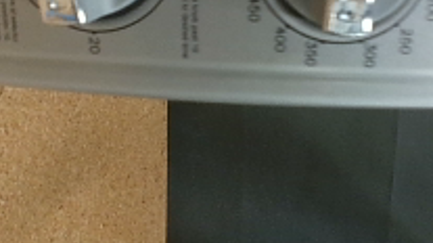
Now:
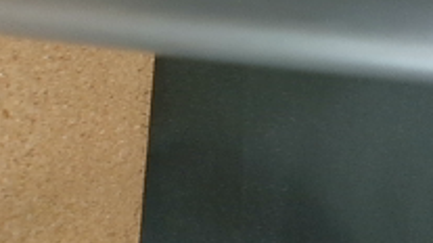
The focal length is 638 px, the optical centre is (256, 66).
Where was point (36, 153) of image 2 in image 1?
[83, 114]
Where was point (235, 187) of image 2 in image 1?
[238, 128]
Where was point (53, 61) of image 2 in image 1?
hidden
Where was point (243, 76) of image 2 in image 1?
hidden
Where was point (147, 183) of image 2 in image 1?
[170, 128]
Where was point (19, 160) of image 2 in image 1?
[72, 119]
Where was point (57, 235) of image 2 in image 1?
[103, 171]
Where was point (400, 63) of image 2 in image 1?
moved
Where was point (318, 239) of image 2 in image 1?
[306, 165]
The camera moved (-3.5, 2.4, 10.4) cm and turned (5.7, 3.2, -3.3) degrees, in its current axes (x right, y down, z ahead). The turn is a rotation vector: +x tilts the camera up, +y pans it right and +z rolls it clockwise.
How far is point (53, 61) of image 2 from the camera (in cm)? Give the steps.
Same point in image 1: hidden, so can't triangulate
Depth: about 29.1 cm
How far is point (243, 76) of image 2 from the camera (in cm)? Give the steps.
Same point in image 1: hidden, so can't triangulate
Depth: about 41.5 cm
